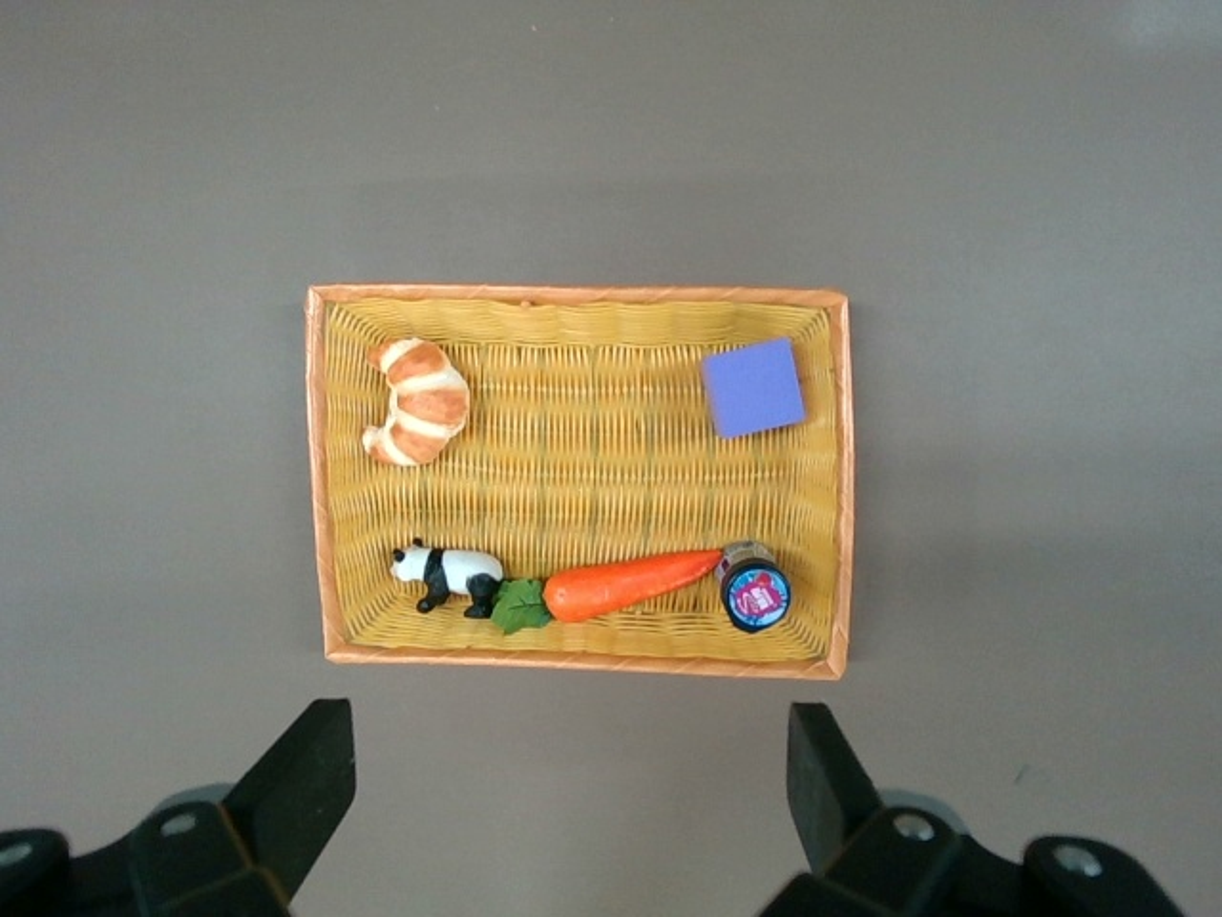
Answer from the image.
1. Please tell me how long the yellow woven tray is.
0.396 metres
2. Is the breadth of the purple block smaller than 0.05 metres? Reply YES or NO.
NO
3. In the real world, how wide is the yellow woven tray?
0.278 metres
